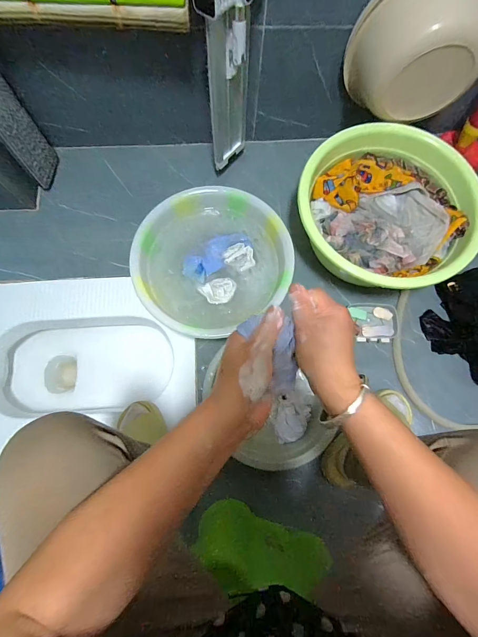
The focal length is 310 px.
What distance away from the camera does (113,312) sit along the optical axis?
977mm

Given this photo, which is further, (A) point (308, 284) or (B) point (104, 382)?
(B) point (104, 382)

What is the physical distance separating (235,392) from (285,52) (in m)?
0.824

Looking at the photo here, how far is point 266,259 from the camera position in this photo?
0.748 metres

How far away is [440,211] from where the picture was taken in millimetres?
693

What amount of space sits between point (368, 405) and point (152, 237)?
60.2 cm

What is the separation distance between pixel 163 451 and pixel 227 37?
28.00 inches

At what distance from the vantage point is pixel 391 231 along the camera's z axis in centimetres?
70.5

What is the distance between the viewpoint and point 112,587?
0.711 ft

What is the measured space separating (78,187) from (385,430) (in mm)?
947

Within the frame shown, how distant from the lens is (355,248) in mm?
681

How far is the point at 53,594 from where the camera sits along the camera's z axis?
0.656 feet

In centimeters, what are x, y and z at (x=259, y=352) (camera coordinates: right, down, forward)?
(1.8, 3.0, 27.1)

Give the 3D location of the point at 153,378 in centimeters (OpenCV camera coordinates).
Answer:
(-27.4, 19.1, 98.6)

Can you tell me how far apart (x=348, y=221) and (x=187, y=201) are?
379 mm

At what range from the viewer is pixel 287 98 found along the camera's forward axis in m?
0.808

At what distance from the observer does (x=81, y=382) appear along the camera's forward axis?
2.997 ft

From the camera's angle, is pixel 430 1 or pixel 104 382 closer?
pixel 430 1

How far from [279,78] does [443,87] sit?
36.8 centimetres

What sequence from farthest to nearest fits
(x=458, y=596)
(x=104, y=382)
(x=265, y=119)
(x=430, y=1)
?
1. (x=104, y=382)
2. (x=265, y=119)
3. (x=430, y=1)
4. (x=458, y=596)

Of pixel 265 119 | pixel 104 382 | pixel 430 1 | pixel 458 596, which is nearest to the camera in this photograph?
pixel 458 596

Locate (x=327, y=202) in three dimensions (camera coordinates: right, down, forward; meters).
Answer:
(0.205, -0.269, 0.718)

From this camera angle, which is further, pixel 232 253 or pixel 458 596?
pixel 232 253
